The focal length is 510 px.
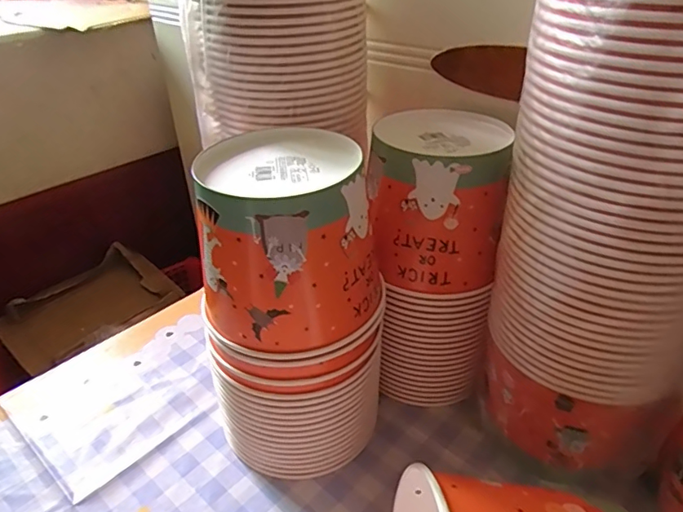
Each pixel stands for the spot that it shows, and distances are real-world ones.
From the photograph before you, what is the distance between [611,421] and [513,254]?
0.163 metres

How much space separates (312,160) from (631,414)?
1.086 feet

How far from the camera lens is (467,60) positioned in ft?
1.690

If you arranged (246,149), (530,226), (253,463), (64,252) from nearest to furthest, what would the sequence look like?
(530,226), (246,149), (253,463), (64,252)

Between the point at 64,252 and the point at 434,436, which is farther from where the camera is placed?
the point at 64,252

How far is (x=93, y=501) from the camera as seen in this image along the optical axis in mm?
469

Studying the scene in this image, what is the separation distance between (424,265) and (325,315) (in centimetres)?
12.5

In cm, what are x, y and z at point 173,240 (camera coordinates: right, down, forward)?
(-40.4, -3.6, 122.6)

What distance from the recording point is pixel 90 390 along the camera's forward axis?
0.578m

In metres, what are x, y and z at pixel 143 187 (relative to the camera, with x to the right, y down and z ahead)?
(-0.426, -0.148, 1.098)

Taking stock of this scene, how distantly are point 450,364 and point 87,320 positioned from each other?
31.21 inches

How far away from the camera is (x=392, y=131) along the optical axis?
19.59 inches

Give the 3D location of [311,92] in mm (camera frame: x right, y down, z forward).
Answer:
(-29, -157, 489)

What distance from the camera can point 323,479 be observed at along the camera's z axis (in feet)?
1.609

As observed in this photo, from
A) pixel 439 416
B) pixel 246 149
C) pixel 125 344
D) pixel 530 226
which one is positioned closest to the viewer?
pixel 530 226

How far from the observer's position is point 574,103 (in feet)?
1.019

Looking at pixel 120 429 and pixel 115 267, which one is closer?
pixel 120 429

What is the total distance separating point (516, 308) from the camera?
16.16 inches

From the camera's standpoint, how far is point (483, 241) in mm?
471

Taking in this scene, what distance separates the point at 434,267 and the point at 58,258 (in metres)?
0.909

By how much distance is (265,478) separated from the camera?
49.4cm

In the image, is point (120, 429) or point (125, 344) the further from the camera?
point (125, 344)

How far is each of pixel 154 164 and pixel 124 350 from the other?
0.573 meters
